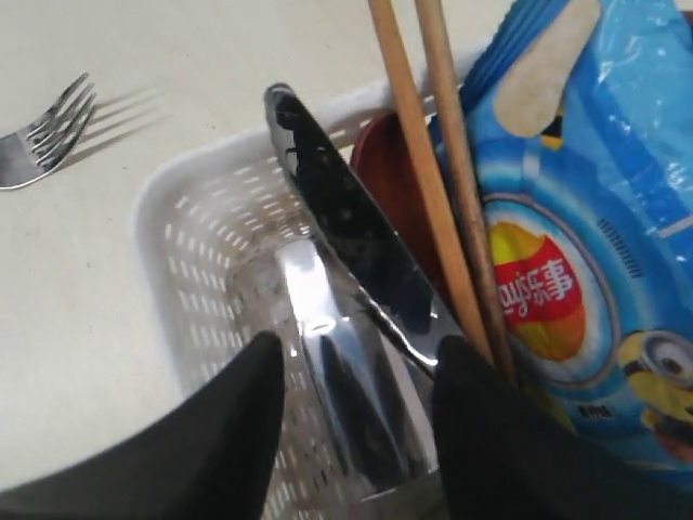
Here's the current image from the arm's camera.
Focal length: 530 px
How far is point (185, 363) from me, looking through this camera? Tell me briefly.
The z-distance from the camera to point (185, 363) is 12.9 centimetres.
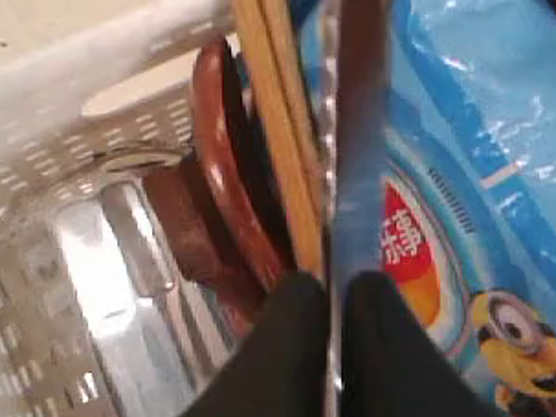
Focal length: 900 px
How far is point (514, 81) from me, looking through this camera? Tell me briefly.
The z-distance from the camera to point (514, 81) is 15.8 centimetres.
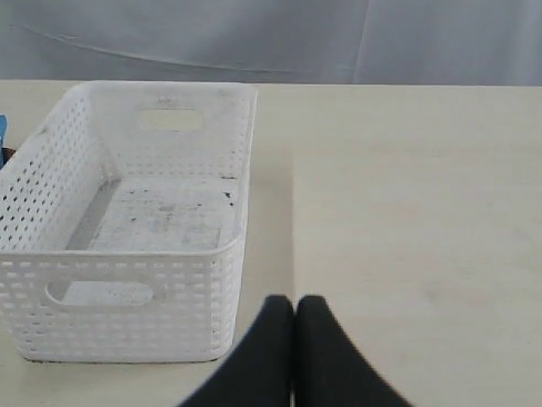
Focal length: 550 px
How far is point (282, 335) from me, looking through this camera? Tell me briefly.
The z-distance from the camera to point (282, 335) is 9.6 centimetres.
